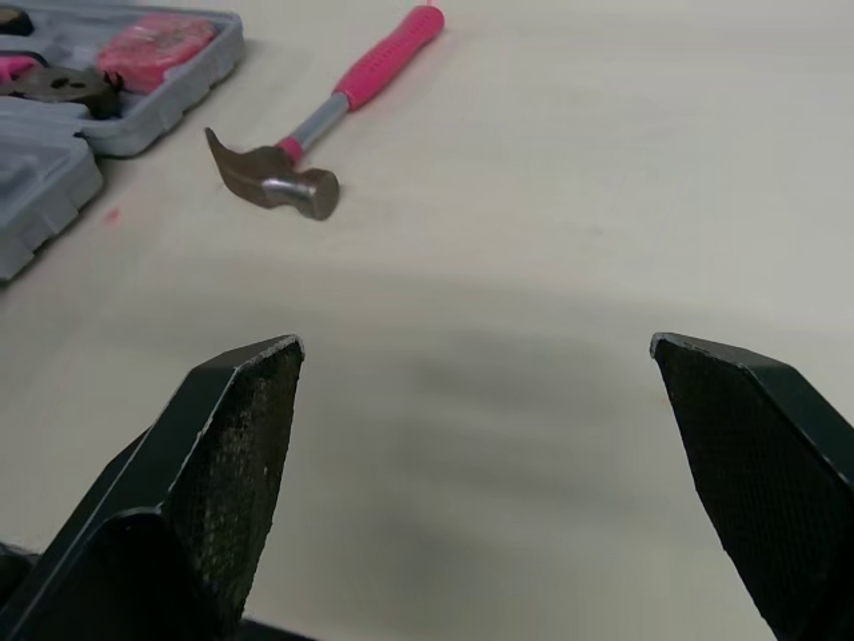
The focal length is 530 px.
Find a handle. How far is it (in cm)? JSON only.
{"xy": [368, 76], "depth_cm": 26.6}
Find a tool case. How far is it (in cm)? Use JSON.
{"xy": [51, 140], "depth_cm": 22.9}
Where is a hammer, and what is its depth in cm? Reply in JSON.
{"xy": [262, 174], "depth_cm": 22.0}
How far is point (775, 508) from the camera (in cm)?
6.6
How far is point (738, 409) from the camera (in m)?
0.074
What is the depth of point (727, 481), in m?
0.077
